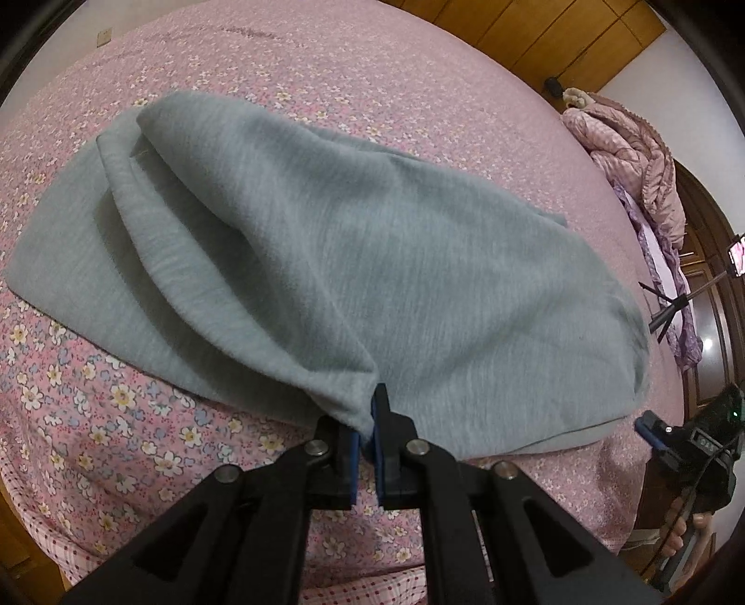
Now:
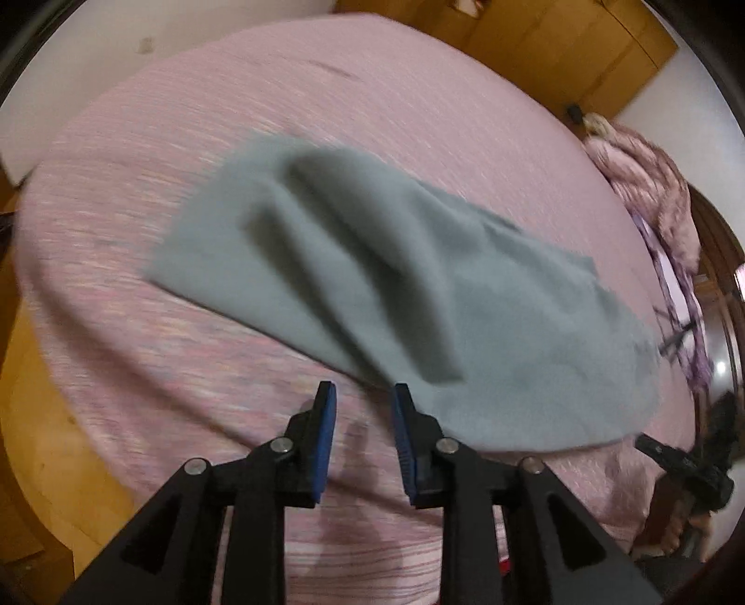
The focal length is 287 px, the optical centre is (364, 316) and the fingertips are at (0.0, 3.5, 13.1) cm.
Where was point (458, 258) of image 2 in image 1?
[348, 201]
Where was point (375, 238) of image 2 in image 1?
[202, 187]
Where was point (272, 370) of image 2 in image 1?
[87, 379]
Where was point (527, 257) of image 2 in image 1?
[463, 197]
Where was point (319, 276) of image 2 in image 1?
[142, 251]
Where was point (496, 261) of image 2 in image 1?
[410, 203]
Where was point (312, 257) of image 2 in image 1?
[138, 229]
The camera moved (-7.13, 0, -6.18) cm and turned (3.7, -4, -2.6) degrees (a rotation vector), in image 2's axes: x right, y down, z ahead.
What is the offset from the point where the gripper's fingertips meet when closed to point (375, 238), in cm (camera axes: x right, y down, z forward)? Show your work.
Match in image 1: (202, 187)
Lens distortion: too large to triangulate
Estimated depth ≈ 16.6 cm
Right of the camera = (x - centre x) * depth / focal length = (375 - 364) * 16.6 / 287 = 0.6 cm
Down from the camera = (y - centre y) * depth / focal length = (238 - 316) * 16.6 / 287 = -4.5 cm
From the fingertips = (right, down, depth) - fingertips = (0.6, -4.5, 16.6) - (0.0, 3.5, 13.1) = (0.6, -8.0, 3.5) cm
Between the fingers? no
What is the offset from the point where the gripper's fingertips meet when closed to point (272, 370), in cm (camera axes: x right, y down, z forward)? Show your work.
Match in image 1: (87, 379)
Lens distortion: too large to triangulate
Estimated depth ≈ 14.5 cm
Right of the camera ≈ -4.9 cm
Down from the camera ≈ 2.9 cm
From the fingertips = (right, down, depth) - fingertips = (-4.9, 2.9, 14.5) - (0.0, 3.5, 13.1) = (-4.9, -0.6, 1.4) cm
Between the fingers? no
